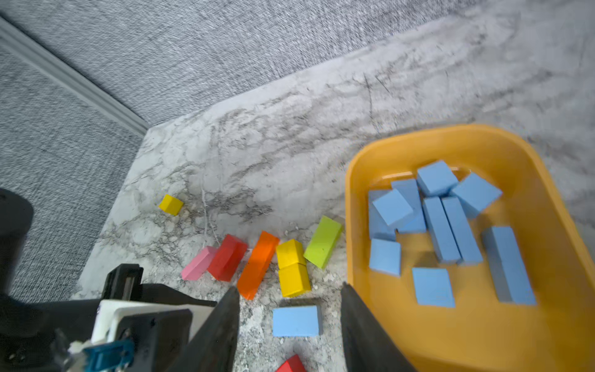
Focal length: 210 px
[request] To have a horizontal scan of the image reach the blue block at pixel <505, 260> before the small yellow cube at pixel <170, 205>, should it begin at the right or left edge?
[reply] Right
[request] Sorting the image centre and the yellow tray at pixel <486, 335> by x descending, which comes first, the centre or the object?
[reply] The object
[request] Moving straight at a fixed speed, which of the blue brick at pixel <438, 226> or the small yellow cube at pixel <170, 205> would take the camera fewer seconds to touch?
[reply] The blue brick
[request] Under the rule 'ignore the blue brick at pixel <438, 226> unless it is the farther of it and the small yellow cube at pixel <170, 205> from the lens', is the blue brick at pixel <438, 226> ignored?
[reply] Yes
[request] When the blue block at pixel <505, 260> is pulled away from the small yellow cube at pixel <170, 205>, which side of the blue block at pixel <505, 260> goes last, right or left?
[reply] Left
